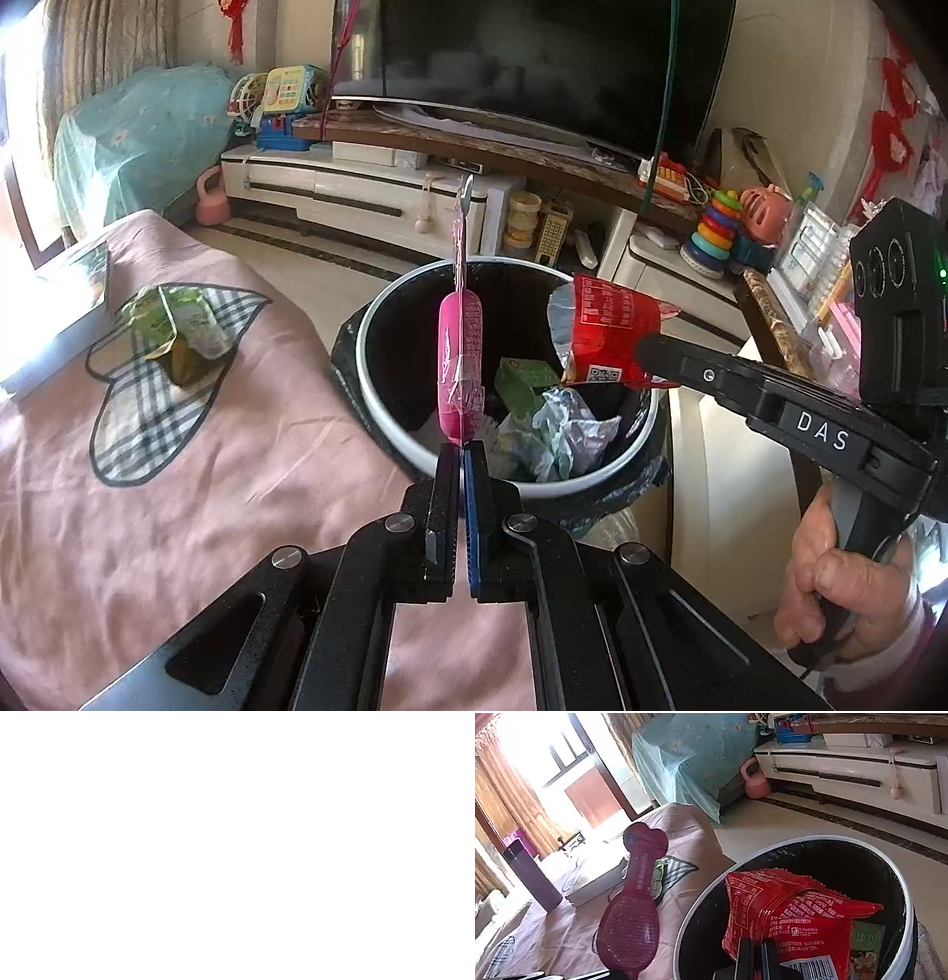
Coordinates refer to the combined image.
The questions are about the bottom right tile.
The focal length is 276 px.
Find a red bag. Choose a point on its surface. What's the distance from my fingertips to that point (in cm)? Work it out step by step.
Where the fingertips would meet: at (755, 950), depth ≈ 12.9 cm
Red bag: at (792, 920), depth ≈ 13.0 cm
Ahead = object depth − fingertip depth = 13.0 − 12.9 = 0.1 cm
Right of the fingertips ≈ 1.8 cm
Down from the fingertips ≈ -1.4 cm
Distance = √(ahead² + right² + down²) = √(0.1² + 1.8² + (-1.4)²) = 2.3 cm
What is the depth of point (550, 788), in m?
2.90
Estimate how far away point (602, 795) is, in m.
3.24
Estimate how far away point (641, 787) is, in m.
2.29
